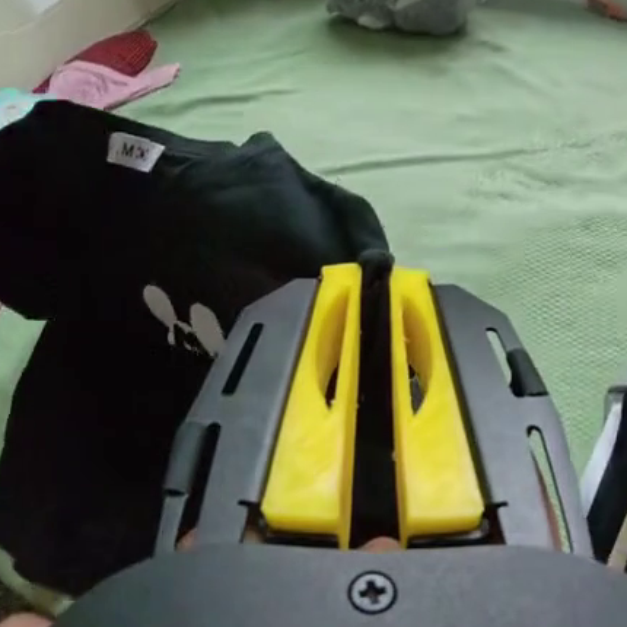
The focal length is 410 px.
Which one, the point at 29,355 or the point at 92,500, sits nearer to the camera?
the point at 92,500

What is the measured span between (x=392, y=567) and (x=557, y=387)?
0.36 m

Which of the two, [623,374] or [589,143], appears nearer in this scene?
[623,374]

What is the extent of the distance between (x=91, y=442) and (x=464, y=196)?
21.08 inches

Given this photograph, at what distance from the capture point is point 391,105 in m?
0.64

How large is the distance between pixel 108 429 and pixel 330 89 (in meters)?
0.67

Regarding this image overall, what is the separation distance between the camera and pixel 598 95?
0.56 meters

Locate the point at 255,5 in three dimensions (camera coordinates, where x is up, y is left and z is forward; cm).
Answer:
(98.0, 22.7, 109.0)

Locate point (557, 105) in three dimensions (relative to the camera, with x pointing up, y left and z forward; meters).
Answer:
(0.365, -0.418, 0.566)

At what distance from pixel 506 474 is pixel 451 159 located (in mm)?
562

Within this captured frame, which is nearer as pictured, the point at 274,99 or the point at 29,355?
the point at 29,355

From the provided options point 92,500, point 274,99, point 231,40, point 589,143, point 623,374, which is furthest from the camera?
point 231,40

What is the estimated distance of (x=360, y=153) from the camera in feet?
1.89

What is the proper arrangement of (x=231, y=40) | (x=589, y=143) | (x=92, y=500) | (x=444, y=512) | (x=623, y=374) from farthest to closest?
(x=231, y=40)
(x=589, y=143)
(x=92, y=500)
(x=623, y=374)
(x=444, y=512)

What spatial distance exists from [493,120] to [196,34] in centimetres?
95.0

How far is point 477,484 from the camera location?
63mm

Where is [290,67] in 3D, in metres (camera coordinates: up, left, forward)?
(0.529, 0.066, 0.792)

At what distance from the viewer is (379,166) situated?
1.805 feet

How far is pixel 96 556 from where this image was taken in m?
0.35

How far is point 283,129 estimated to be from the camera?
0.65 meters

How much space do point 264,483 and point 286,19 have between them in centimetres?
125.6

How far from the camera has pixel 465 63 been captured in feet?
2.28

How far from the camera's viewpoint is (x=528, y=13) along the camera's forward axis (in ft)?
2.62
